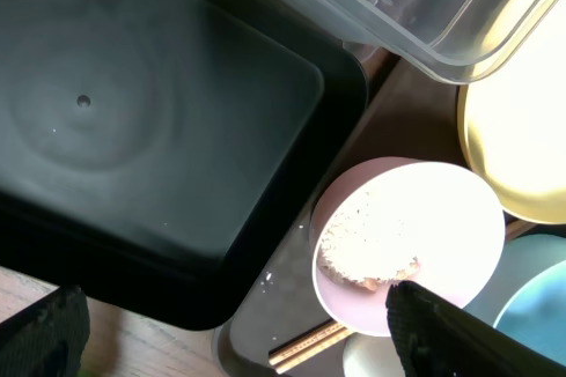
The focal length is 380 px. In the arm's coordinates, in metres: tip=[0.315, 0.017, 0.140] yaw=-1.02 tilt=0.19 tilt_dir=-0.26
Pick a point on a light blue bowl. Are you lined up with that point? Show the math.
Light blue bowl: at (539, 300)
Spot straight below the gripper: (202, 146)
Gap right in the image ≈ 0.277 m
Gap up in the image ≈ -0.139 m
Image right, in the arm's axes = (cos(yaw), sin(yaw)) = (cos(-1.02), sin(-1.02)) = (0.523, -0.852)
Image up, in the arm's axes = (-sin(yaw), cos(yaw)) = (0.852, 0.523)
Move = gap right × image right + gap up × image up = 0.277 × (0.523, -0.852) + (-0.139) × (0.852, 0.523) = (0.026, -0.309) m
Goal = tip + move = (0.315, 0.017) + (0.026, -0.309) = (0.341, -0.292) m
Distance to move = √(0.026² + (-0.309)²) = 0.310 m
Lined up (within 0.02 m)? 0.310 ≥ 0.02, so no
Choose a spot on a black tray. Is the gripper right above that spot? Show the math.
Black tray: at (112, 110)
Spot straight below the gripper: (202, 146)
Gap right in the image ≈ -0.052 m
Gap up in the image ≈ 0.024 m
Image right, in the arm's axes = (cos(yaw), sin(yaw)) = (cos(-1.02), sin(-1.02)) = (0.523, -0.852)
Image up, in the arm's axes = (-sin(yaw), cos(yaw)) = (0.852, 0.523)
Move = gap right × image right + gap up × image up = -0.052 × (0.523, -0.852) + 0.024 × (0.852, 0.523) = (-0.007, 0.057) m
Goal = tip + move = (0.315, 0.017) + (-0.007, 0.057) = (0.308, 0.074) m
Distance to move = √((-0.007)² + 0.057²) = 0.057 m
Lined up (within 0.02 m)? 0.057 ≥ 0.02, so no
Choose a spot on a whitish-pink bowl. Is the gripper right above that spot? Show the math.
Whitish-pink bowl: at (445, 197)
Spot straight below the gripper: (202, 146)
Gap right in the image ≈ 0.155 m
Gap up in the image ≈ -0.032 m
Image right, in the arm's axes = (cos(yaw), sin(yaw)) = (cos(-1.02), sin(-1.02)) = (0.523, -0.852)
Image up, in the arm's axes = (-sin(yaw), cos(yaw)) = (0.852, 0.523)
Move = gap right × image right + gap up × image up = 0.155 × (0.523, -0.852) + (-0.032) × (0.852, 0.523) = (0.054, -0.149) m
Goal = tip + move = (0.315, 0.017) + (0.054, -0.149) = (0.369, -0.132) m
Distance to move = √(0.054² + (-0.149)²) = 0.158 m
Lined up (within 0.02 m)? 0.158 ≥ 0.02, so no
